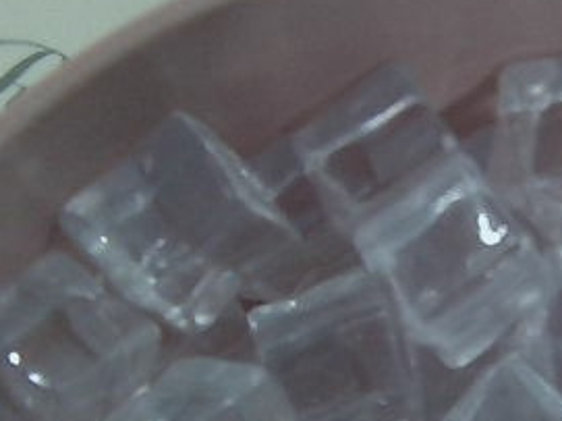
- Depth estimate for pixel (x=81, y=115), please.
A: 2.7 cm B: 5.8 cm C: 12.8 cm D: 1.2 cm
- C: 12.8 cm
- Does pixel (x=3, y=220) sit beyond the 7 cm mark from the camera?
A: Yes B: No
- A: Yes
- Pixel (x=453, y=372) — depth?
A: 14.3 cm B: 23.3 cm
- A: 14.3 cm
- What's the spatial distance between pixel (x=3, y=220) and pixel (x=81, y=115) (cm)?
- 1.8 cm
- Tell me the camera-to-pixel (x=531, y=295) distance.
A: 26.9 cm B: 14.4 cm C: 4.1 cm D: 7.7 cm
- B: 14.4 cm
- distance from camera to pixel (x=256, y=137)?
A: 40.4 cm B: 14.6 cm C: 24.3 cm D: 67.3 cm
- B: 14.6 cm
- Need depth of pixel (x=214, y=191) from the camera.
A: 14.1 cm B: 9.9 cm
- A: 14.1 cm
